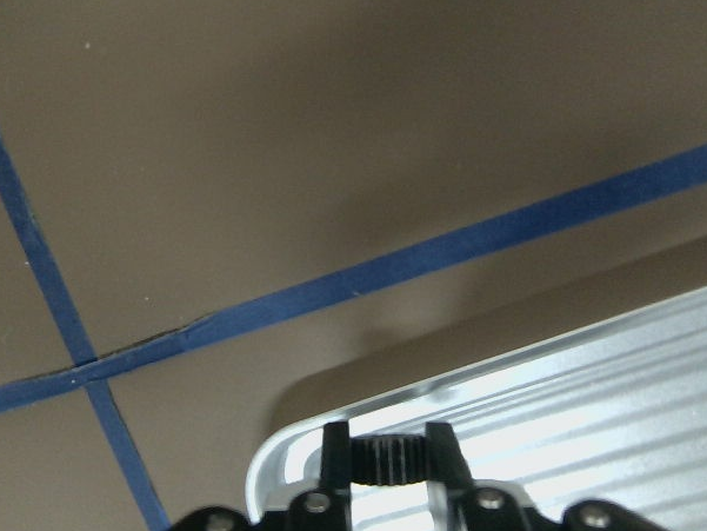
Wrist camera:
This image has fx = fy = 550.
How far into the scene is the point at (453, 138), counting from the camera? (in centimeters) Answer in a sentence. Relative to the camera, the point at (453, 138) sits at a depth of 15.9 cm.
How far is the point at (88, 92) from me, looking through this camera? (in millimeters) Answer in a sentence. The distance between the lens and the point at (88, 92) is 178 mm.
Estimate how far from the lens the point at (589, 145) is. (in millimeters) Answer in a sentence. Measured from the camera, the point at (589, 145) is 153 mm away.
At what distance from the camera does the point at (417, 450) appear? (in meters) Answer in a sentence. From the viewpoint of this photo, the point at (417, 450) is 0.144 m away.
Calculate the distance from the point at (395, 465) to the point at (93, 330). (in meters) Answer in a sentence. The point at (395, 465) and the point at (93, 330) sit about 0.120 m from each other.
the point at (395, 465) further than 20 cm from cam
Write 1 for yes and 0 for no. 0
